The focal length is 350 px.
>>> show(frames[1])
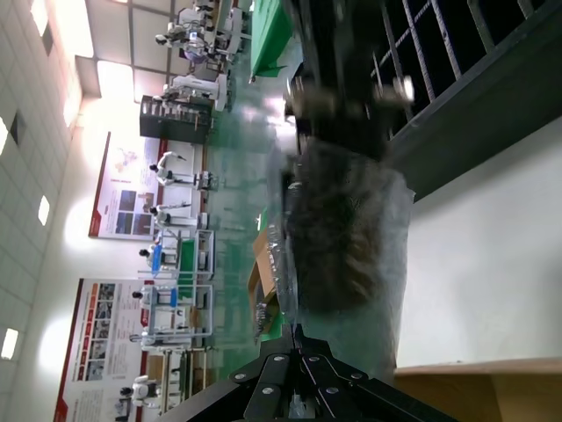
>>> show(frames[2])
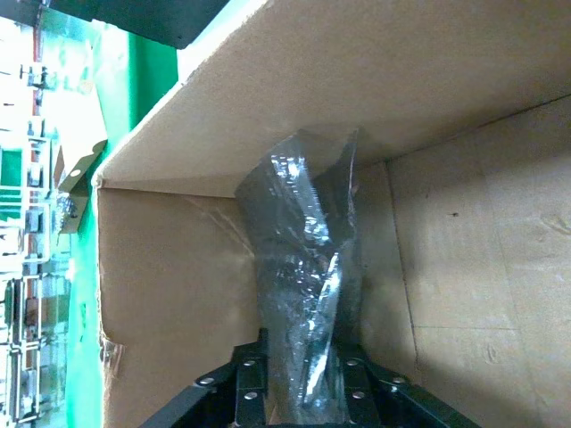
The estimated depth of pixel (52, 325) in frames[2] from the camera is 5.0m.
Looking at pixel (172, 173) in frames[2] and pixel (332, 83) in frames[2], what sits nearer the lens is pixel (332, 83) in frames[2].
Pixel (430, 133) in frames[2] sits 0.2m from the camera.
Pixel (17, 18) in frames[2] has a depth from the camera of 6.2m.
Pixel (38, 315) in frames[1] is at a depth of 6.4m.
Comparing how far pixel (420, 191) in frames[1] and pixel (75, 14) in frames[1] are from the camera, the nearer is pixel (420, 191) in frames[1].
